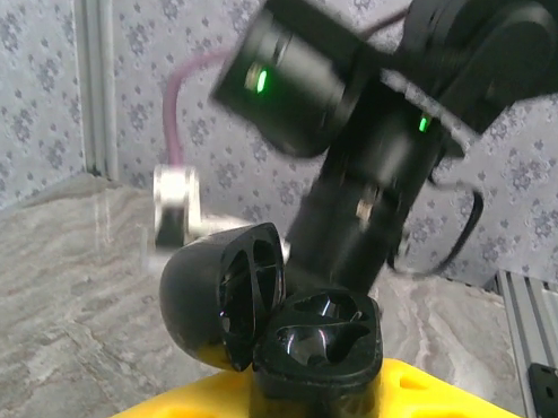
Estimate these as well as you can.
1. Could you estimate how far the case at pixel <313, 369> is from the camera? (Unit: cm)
6.2 cm.
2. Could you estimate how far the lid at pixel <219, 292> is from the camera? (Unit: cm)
6.6 cm.
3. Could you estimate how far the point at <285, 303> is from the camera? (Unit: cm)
8.7 cm.
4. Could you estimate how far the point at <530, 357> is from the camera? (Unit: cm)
52.1 cm.
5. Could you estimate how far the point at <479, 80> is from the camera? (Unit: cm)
19.3 cm.
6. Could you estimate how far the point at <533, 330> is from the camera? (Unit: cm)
56.9 cm.
